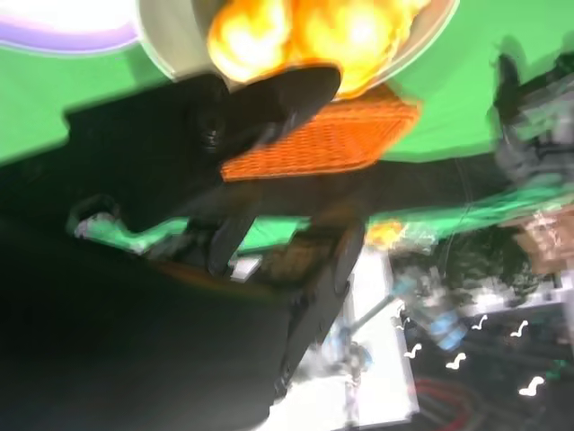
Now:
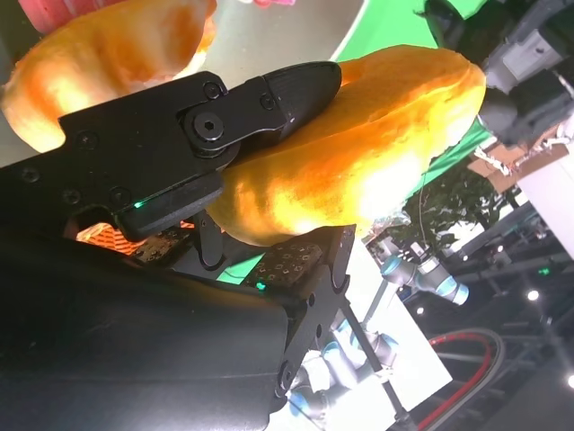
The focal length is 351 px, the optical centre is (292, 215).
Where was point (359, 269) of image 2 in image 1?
[368, 282]
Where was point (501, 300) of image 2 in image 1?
[496, 381]
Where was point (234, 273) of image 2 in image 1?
[260, 226]
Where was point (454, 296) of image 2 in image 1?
[441, 339]
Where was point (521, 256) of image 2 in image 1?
[533, 351]
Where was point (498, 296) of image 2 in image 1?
[495, 377]
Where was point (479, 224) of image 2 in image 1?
[501, 299]
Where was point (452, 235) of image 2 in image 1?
[470, 296]
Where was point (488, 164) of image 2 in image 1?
[533, 243]
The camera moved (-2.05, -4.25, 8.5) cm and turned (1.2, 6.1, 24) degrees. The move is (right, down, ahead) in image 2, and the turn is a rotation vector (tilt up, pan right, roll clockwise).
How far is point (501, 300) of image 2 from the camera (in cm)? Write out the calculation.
Same point in image 1: (496, 381)
Lens distortion: small
Without the rotation = (496, 381) rotated by (-1.2, -6.1, -24) degrees = (498, 294)
Disparity in y = 294 − 300 = -6 px, too small to triangulate
Depth by eye ≈ 540.6 cm
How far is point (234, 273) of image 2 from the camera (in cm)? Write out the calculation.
Same point in image 1: (260, 226)
Lens distortion: small
Without the rotation = (260, 226) rotated by (-1.2, -6.1, -24) degrees = (232, 253)
Disparity in y = 253 − 273 = -20 px
Pixels from centre = 253 − 215 = 38 px
Depth = (focal length × move down − pixels from centre × move ahead) ÷ disparity = (351 × (-4.25) − 38 × 8.5) ÷ (-20) = (-1491.75 − 323) ÷ (-20) = -1814.75 ÷ (-20) = 90.7 cm
